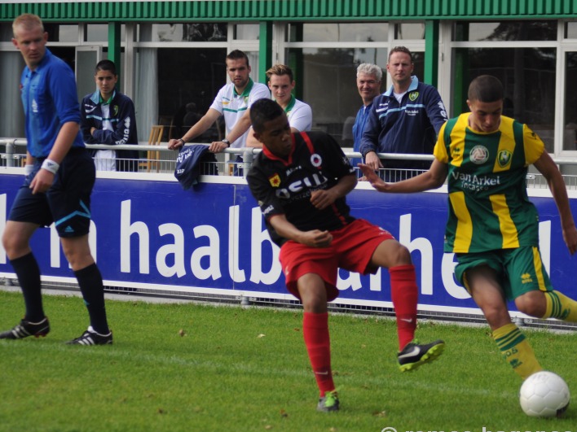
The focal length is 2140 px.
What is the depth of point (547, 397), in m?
11.86
